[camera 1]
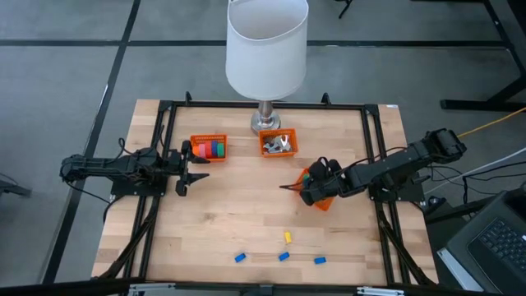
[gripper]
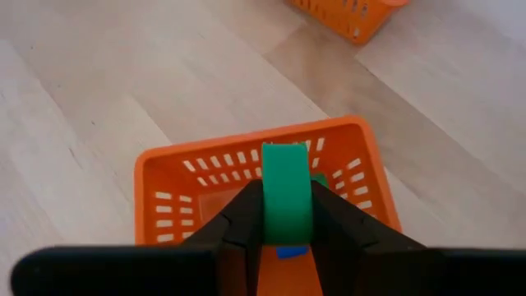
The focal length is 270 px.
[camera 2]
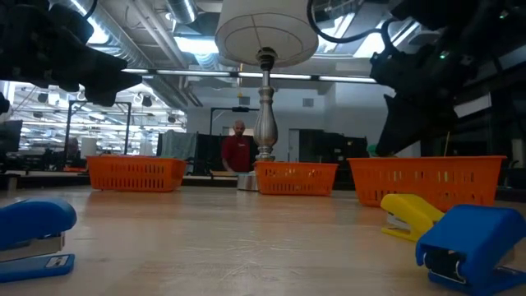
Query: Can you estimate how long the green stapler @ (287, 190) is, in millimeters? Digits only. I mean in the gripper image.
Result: 36
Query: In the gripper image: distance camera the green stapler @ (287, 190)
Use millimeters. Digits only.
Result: 92
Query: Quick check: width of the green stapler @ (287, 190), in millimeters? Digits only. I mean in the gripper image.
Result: 17
